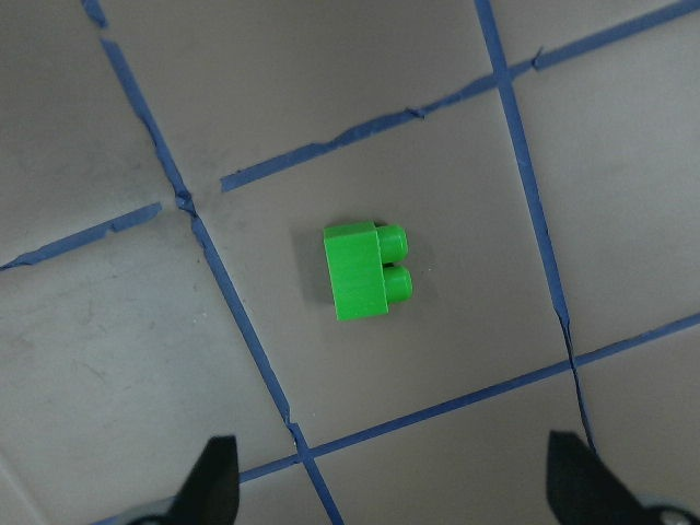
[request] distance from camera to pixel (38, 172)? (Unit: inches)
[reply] 13.8 in.
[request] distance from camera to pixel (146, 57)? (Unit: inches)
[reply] 13.1 in.
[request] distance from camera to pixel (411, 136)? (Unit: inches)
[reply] 14.1 in.
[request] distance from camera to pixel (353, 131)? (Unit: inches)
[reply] 14.0 in.
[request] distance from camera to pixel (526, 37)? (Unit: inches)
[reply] 13.5 in.
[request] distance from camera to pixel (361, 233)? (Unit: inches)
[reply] 13.7 in.
